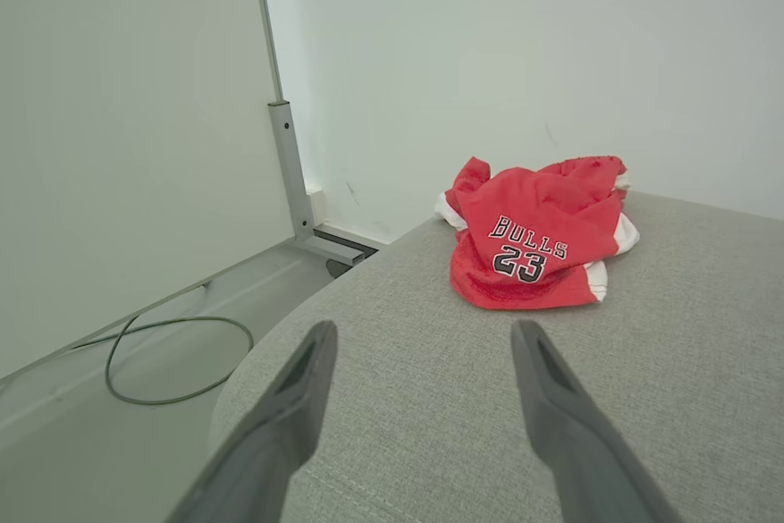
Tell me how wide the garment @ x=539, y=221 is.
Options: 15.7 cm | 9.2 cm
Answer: 15.7 cm
